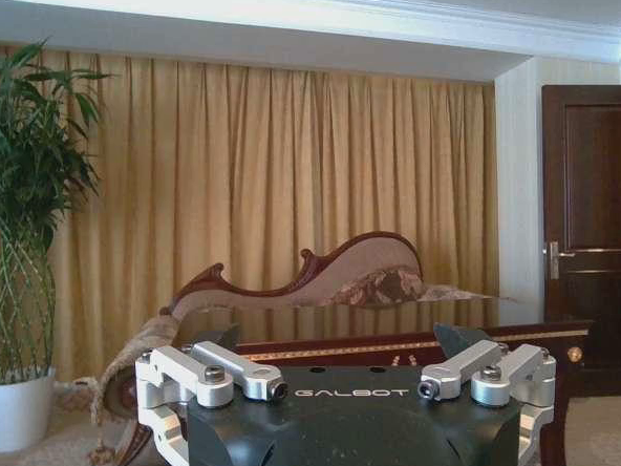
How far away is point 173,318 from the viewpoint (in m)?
2.351

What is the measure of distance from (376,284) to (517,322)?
132.0cm

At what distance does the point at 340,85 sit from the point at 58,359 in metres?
2.850

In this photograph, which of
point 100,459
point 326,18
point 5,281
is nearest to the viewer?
point 100,459

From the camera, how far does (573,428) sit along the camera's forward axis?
2177mm

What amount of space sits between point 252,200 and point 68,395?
5.924 ft

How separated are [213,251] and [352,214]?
44.48 inches

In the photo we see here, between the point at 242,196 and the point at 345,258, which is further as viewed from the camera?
the point at 242,196

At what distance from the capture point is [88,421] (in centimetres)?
233.2

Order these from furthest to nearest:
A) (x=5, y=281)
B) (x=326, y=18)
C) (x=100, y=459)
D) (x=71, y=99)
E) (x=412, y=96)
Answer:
1. (x=412, y=96)
2. (x=71, y=99)
3. (x=326, y=18)
4. (x=5, y=281)
5. (x=100, y=459)

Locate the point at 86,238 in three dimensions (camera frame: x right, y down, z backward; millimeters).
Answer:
(-1545, 40, -2864)

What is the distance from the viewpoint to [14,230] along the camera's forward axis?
2.147 meters

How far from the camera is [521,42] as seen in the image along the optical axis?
2727mm

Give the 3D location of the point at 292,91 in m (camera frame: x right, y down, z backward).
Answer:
(-0.140, -1.094, -3.205)

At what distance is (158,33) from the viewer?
97.44 inches

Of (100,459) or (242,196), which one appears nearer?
(100,459)

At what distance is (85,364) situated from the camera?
2.876 m

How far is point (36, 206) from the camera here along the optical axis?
2.188 m

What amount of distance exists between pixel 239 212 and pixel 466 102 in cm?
217.6

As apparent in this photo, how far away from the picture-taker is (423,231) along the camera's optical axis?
11.332 ft

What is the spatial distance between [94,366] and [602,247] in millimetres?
3484

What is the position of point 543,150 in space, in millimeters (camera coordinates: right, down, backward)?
(1511, -534, -2634)
